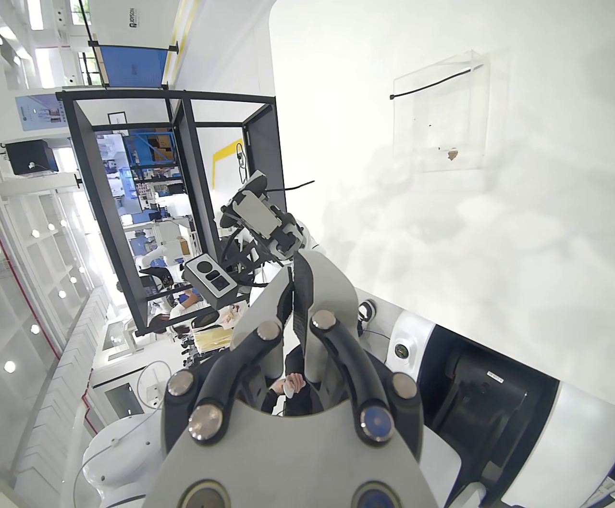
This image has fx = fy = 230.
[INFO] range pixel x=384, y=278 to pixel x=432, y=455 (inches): 13.0
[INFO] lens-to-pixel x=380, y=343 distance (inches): 46.1
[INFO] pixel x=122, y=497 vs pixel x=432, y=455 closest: pixel x=122, y=497
